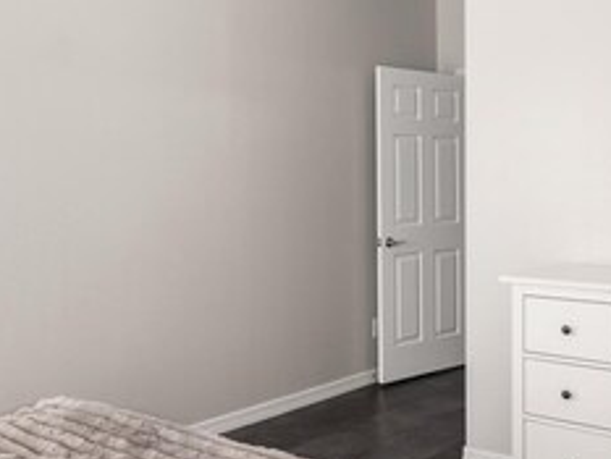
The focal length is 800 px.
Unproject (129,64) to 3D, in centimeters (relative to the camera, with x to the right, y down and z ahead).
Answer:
(-77, -75, 364)

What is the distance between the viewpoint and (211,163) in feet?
13.1

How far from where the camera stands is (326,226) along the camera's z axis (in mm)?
4641

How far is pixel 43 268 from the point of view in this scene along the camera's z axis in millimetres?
3411

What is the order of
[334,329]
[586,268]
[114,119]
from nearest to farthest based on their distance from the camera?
[586,268], [114,119], [334,329]

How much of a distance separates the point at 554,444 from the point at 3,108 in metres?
2.42

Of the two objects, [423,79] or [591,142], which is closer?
[591,142]

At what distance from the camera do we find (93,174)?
3553mm

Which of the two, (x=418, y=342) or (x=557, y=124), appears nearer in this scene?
(x=557, y=124)

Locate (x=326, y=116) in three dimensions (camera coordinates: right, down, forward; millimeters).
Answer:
(136, -660, 4588)

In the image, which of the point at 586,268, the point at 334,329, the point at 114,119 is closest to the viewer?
the point at 586,268

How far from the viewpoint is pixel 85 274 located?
3.56 metres

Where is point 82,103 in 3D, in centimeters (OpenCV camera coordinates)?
(-93, -55, 349)

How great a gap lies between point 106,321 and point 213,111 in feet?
3.68

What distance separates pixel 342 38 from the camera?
463 cm

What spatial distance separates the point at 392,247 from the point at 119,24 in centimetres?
205

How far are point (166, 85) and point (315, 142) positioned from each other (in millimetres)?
1039

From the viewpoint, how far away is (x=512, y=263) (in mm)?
3341

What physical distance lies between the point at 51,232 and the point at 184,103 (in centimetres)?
89

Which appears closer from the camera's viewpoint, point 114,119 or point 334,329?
point 114,119

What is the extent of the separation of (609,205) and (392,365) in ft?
7.01

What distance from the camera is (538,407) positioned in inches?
109

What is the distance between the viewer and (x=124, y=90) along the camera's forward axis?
3.64 m
